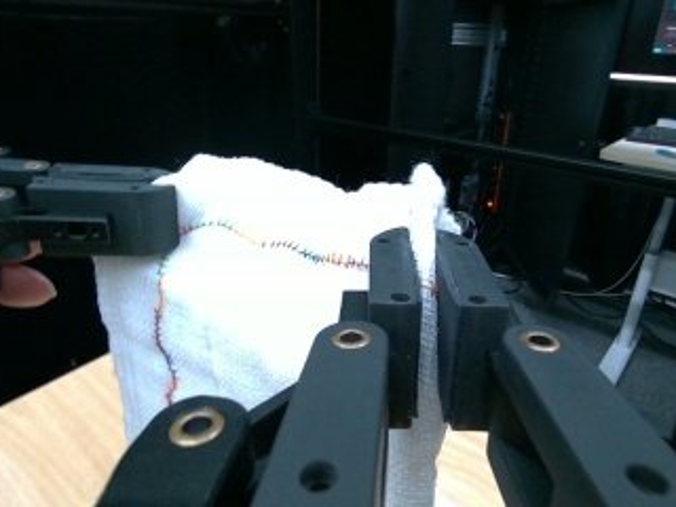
(1) Please tell me the depth of the cloth at x=260, y=294 as seen from the camera. I need it in mm. No need to be exact.
Solution: 144 mm.
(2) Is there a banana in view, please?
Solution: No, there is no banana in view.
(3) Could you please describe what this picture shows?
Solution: Black robotic grippers are holding up a piece of white fabric with colourful stitching above a light wooden surface, with dark equipment and a desk in the background.
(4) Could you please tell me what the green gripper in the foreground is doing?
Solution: The gripper in the foreground is actually black, and it is pinching the fabric.
